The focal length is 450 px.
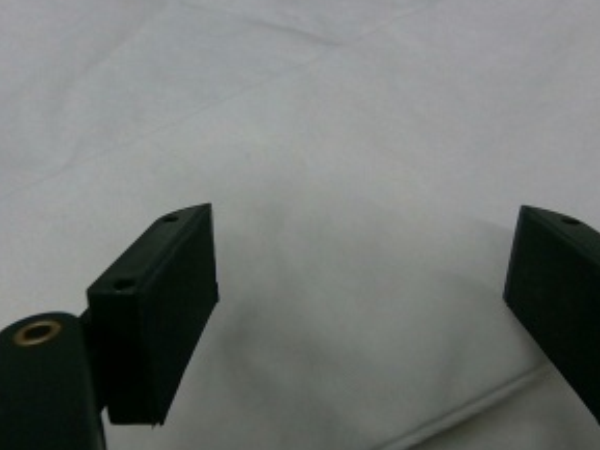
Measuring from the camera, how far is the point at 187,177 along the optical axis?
139 millimetres

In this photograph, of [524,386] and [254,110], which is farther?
[254,110]

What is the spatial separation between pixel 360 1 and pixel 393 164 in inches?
3.39

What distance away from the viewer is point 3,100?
16.5 cm

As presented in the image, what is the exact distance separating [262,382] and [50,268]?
0.220 ft

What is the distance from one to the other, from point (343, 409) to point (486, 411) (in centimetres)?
3.1

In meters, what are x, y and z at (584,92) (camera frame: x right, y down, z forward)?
(0.095, -0.045, 0.146)

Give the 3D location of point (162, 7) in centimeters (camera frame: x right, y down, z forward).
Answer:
(-5.7, -9.1, 18.8)

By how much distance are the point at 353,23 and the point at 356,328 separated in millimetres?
121

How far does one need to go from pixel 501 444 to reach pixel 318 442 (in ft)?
0.127

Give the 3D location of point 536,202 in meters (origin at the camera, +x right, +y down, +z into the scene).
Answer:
(0.067, -0.006, 0.124)

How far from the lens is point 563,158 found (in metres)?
0.132

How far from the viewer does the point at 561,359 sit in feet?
0.240

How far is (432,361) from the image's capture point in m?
0.104

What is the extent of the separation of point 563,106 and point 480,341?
87 millimetres

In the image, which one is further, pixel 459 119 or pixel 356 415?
pixel 459 119

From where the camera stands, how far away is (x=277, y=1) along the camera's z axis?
18.4 centimetres

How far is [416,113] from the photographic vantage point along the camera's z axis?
14.5cm

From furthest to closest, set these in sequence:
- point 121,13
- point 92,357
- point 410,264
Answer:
point 121,13, point 410,264, point 92,357

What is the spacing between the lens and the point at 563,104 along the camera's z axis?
0.143 m

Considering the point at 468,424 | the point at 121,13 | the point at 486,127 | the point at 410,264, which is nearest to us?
the point at 468,424

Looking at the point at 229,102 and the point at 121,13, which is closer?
the point at 229,102

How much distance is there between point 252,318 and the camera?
0.371 feet
